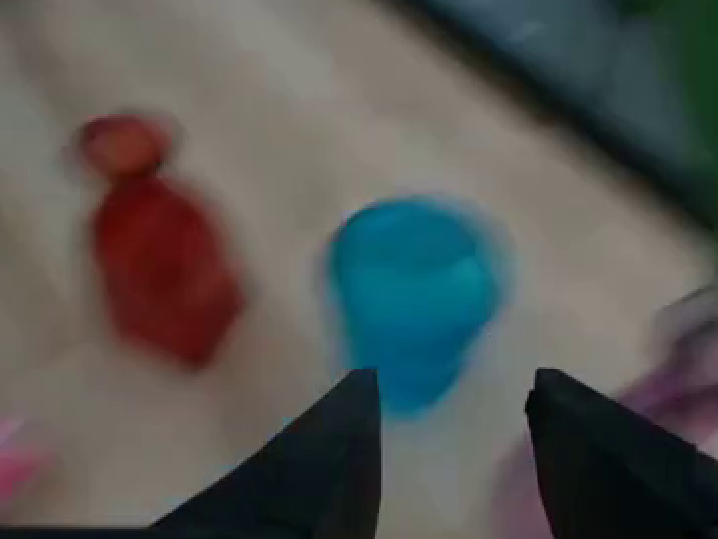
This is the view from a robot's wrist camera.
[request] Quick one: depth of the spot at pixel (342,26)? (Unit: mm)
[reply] It's 459 millimetres away.
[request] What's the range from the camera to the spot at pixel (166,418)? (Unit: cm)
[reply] Approximately 28.4 centimetres.
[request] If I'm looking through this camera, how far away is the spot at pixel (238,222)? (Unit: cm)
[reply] I'd estimate 35.1 centimetres.
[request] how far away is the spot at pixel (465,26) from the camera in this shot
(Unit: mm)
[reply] The camera is 442 millimetres from the spot at pixel (465,26).
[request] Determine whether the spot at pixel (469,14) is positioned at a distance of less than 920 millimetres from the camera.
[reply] yes
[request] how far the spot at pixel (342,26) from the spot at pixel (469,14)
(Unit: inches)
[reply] Approximately 3.5 inches.
